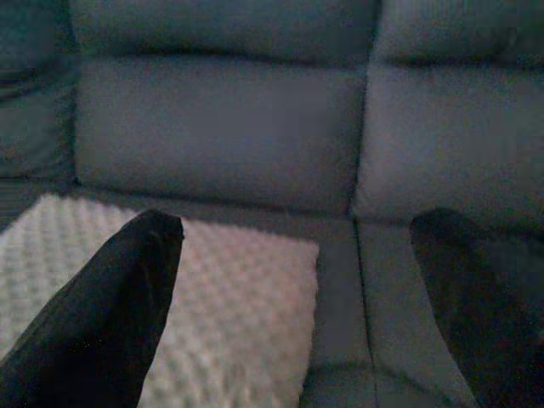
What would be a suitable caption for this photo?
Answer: A pale, fluffy textured item rests on a grey sofa between two dark gripper fingers.
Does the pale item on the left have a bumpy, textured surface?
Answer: Yes, it does.
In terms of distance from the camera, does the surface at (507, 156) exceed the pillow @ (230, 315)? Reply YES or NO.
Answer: YES
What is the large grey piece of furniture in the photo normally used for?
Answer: It is normally used for sitting or lounging on.
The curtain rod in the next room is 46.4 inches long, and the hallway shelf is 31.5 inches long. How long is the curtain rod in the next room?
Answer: The curtain rod in the next room is 46.4 inches long.
